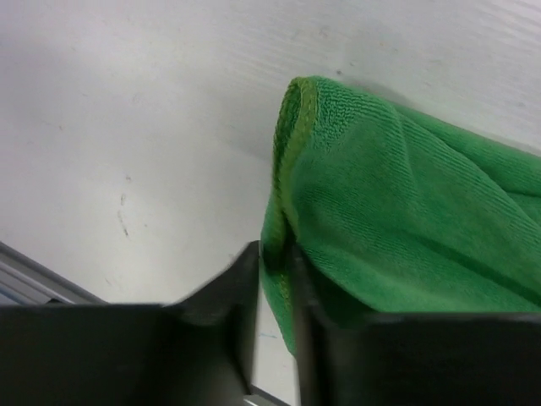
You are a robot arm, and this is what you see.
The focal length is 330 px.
does pixel (x=68, y=22) sit closer to the lens than pixel (x=521, y=370) does
Reply YES or NO.

NO.

What distance separates pixel (x=61, y=149) from the camera? I need it in inches.

About 9.8 in.

Between pixel (x=421, y=209) and pixel (x=158, y=18), which is at greater depth?

Pixel (x=158, y=18).

